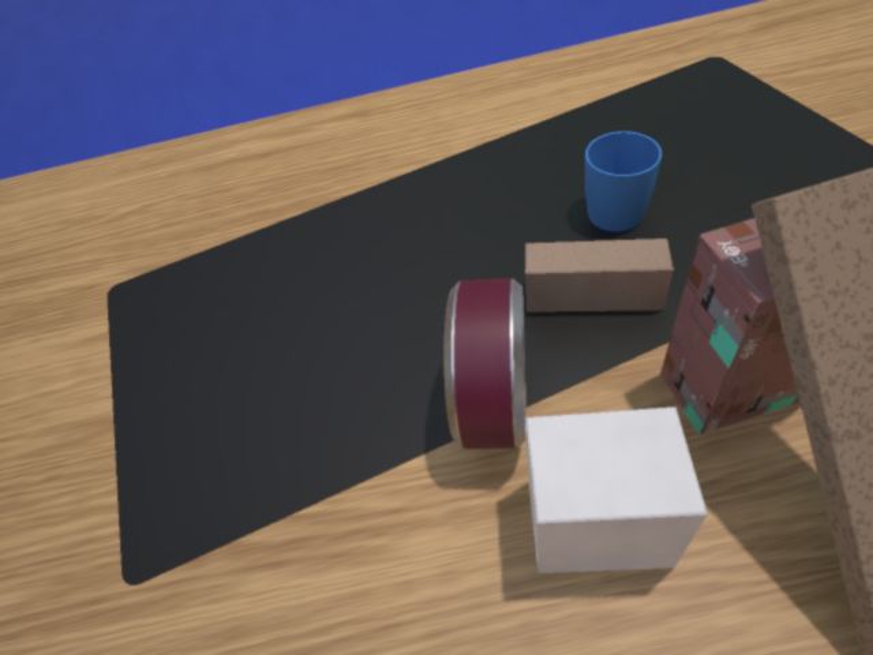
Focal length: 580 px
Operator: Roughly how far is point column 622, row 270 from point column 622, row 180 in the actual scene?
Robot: 0.07 metres
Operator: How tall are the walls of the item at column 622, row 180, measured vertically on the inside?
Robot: 0.05 metres
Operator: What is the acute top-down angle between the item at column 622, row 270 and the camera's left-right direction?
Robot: 6°
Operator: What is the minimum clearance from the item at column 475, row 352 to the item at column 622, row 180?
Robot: 0.11 metres
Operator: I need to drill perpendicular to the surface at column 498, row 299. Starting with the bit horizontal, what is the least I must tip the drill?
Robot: 80°
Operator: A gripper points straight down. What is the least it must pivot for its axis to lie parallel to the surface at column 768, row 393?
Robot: 0°
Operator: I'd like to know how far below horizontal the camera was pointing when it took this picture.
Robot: 51°
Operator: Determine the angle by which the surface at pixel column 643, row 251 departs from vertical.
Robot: 90°
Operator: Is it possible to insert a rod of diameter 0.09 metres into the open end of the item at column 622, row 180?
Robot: no
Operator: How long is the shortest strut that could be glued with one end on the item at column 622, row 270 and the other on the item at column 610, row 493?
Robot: 0.11 metres
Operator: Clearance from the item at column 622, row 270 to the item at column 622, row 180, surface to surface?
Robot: 0.04 metres
